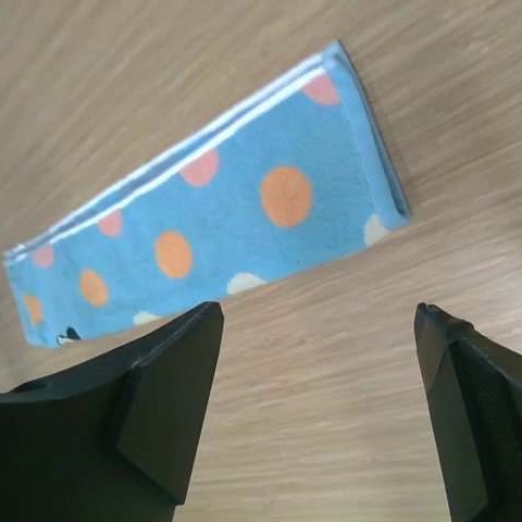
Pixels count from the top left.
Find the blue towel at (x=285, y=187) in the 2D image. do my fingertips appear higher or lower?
lower
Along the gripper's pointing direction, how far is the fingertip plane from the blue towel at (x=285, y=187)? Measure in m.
0.161
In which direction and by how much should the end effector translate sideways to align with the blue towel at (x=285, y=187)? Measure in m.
0.027 left
